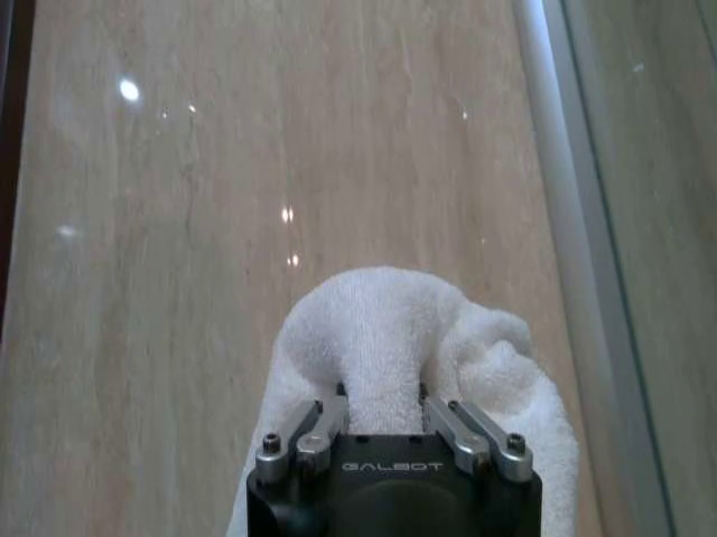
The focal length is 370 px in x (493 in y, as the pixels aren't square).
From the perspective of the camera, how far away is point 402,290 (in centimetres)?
22.0

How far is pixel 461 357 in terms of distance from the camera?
217mm

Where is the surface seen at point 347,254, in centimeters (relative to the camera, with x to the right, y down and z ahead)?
(-1.2, -1.2, 30.6)

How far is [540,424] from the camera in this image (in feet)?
0.662

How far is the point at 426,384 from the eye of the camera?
0.686 ft

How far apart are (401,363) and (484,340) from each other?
60 mm

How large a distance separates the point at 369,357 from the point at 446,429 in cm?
6.1

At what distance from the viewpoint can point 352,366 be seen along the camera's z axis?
0.202m

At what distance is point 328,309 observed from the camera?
224 mm

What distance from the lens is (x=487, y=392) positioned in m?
0.212

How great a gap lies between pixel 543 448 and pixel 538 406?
21 millimetres

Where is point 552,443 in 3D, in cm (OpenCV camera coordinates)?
(10.2, 6.9, 19.5)

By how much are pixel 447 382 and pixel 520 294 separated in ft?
0.441

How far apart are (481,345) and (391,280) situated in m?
0.062

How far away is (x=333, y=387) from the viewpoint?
0.716 feet

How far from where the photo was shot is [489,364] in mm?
217

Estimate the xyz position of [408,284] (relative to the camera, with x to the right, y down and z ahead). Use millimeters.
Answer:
(28, 5, 222)

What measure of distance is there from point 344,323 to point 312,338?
0.024 metres
